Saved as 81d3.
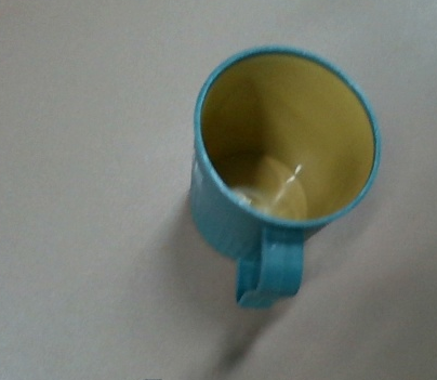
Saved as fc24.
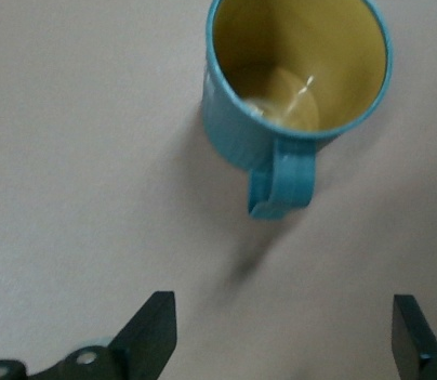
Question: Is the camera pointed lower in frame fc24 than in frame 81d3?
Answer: Yes

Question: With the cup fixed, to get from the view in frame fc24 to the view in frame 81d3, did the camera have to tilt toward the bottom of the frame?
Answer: No

